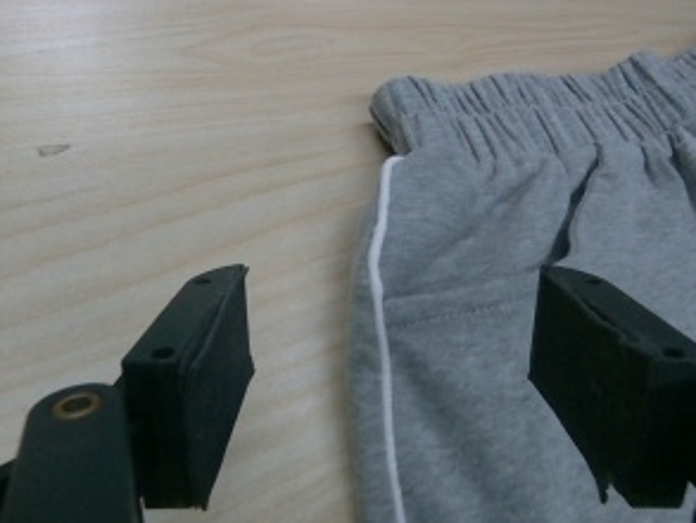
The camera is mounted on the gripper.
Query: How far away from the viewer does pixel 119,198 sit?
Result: Around 15.3 cm
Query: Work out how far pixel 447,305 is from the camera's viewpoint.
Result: Around 15.8 cm
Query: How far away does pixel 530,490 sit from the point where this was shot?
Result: Around 12.1 cm
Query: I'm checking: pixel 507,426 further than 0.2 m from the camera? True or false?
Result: False
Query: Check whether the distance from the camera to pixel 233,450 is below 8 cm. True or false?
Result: False
